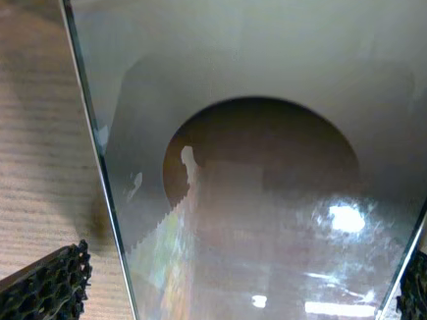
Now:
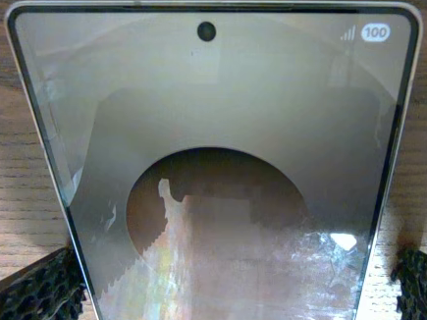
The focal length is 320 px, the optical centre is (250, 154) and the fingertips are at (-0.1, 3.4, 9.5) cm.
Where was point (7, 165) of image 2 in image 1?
[38, 106]
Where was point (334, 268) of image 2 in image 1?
[377, 239]
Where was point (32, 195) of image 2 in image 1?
[63, 141]
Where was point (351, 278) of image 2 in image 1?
[395, 251]
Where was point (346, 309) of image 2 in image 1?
[384, 283]
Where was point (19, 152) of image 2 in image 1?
[51, 92]
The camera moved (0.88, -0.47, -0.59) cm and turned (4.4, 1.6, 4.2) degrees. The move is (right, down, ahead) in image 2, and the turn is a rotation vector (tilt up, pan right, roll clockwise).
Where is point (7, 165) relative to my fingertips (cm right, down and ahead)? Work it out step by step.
Match in image 1: (38, 106)
Lens distortion: small
With the camera's turn undone = (38, 106) rotated by (-4.4, -1.6, -4.2) degrees = (24, 146)
Shift in y = 146 - 165 = -19 px
Pixels from centre = 146 - 154 = -8 px
Depth = (focal length * move down - pixels from centre * move ahead) / shift = (320 * (-0.47) - (-8) * (-0.59)) / (-19) = (-150.4 - 4.72) / (-19) = -155.12 / (-19) = 8.2 cm
Right of the camera = (x - centre x) * depth / focal length = (7 - 250) * 8.2 / 320 = -6.2 cm
Down from the camera = (y - centre y) * depth / focal length = (165 - 154) * 8.2 / 320 = 0.3 cm
From the fingertips = (right, down, depth) - fingertips = (-6.2, 0.3, 8.2) - (-0.1, 3.4, 9.5) = (-6.1, -3.1, -1.3) cm
If I closed now, would that point be between the fingertips? no
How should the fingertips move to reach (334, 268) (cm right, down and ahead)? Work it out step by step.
Match in image 1: (377, 239)
Lens distortion: small
With the camera's turn undone = (377, 239) rotated by (-4.4, -1.6, -4.2) degrees = (376, 255)
Shift in x = 376 - 334 = 42 px
Pixels from centre = 376 - 250 = 126 px
Depth = (focal length * move right - pixels from centre * move ahead) / shift = (320 * 0.88 - 126 * (-0.59)) / 42 = (281.6 - (-74.34)) / 42 = 355.94 / 42 = 8.5 cm
Right of the camera = (x - centre x) * depth / focal length = (334 - 250) * 8.5 / 320 = 2.2 cm
Down from the camera = (y - centre y) * depth / focal length = (268 - 154) * 8.5 / 320 = 3.0 cm
From the fingertips = (right, down, depth) - fingertips = (2.2, 3.0, 8.5) - (-0.1, 3.4, 9.5) = (2.3, -0.4, -1.0) cm
If I closed now, would that point be between the fingertips? maybe
